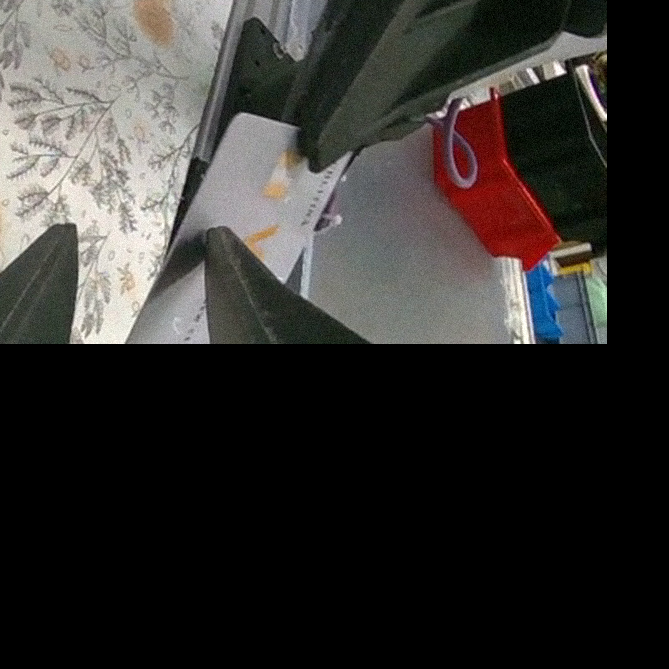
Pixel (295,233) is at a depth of 17.7 centimetres.
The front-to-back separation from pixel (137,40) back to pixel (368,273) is 16.9 centimetres.
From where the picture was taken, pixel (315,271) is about 55.1 centimetres away.
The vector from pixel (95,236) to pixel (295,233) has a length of 22.0 centimetres.
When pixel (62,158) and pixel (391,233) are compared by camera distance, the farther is pixel (391,233).
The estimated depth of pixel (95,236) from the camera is 36.8 centimetres.
